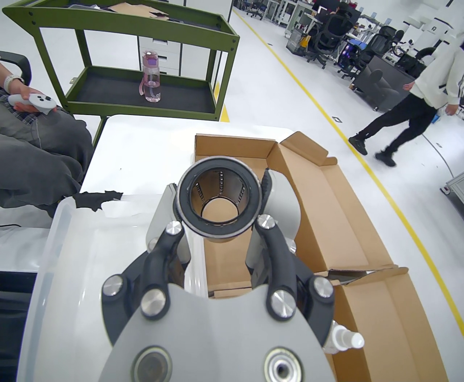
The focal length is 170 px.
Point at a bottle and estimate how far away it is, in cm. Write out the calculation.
Position in the image: (150, 85)
Endpoints: (150, 50), (150, 101)
Size in pixels = 101 − 50 = 51 px
Physical size ≈ 22.4 cm
Depth = focal length × physical size / size in pixels = 170 × 22.4 / 51 = 74.7 cm
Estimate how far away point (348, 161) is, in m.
1.62
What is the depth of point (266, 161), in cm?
49.6
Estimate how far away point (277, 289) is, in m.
0.06
